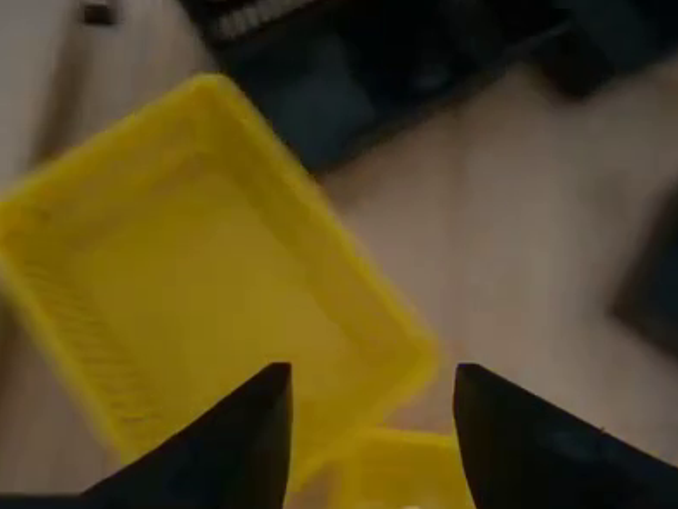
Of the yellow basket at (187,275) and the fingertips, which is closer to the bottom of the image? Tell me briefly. The fingertips are closer to the bottom edge than the yellow basket at (187,275).
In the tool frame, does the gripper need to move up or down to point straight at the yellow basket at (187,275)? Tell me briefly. The gripper should go down.
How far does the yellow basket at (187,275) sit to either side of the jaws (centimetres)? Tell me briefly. It's 7.9 cm to the left.
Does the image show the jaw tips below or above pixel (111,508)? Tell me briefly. In the image, the jaw tips are above pixel (111,508).
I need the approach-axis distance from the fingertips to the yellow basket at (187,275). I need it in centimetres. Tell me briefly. That'd be 15.6 cm.
